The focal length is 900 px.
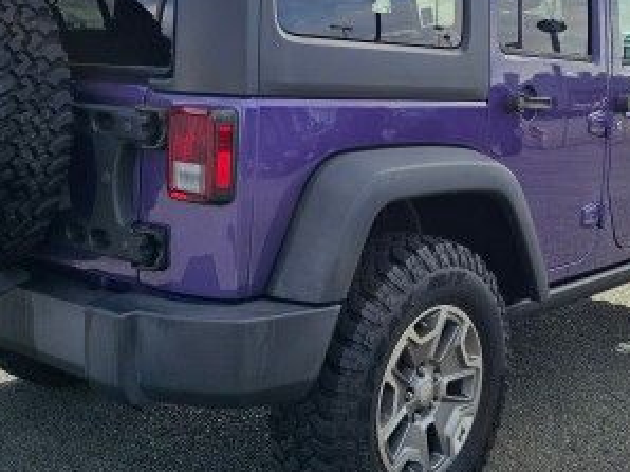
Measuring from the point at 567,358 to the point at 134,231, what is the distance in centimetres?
254

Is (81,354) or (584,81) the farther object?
(584,81)

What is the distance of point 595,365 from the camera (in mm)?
4124

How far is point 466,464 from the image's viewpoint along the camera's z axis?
8.97 feet

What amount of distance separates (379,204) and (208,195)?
0.46 m

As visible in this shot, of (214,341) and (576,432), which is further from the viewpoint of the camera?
(576,432)

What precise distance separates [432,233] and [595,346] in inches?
69.7

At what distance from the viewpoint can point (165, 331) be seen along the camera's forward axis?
2.16m

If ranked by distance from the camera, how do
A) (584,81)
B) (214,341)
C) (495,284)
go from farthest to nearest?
(584,81)
(495,284)
(214,341)

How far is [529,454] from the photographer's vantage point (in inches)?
126

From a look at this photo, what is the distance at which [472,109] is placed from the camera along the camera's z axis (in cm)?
282

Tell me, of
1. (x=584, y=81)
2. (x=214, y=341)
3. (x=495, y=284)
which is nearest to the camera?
(x=214, y=341)

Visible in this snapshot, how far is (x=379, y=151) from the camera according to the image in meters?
2.47

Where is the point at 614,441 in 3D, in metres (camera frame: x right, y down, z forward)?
(1.08, 0.73, 3.32)

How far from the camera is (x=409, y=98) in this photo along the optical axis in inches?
103

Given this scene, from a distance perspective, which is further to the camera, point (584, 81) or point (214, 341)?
point (584, 81)

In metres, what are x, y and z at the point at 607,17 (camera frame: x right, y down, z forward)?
(1.17, -0.87, 3.52)

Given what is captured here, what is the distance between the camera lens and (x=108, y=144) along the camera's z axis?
91.9 inches

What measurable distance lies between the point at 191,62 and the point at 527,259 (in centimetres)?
136

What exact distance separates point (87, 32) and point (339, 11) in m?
0.72

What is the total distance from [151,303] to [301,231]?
412 mm

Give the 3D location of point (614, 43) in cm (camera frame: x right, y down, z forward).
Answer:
(120, -77, 355)

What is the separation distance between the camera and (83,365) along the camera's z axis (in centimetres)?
229
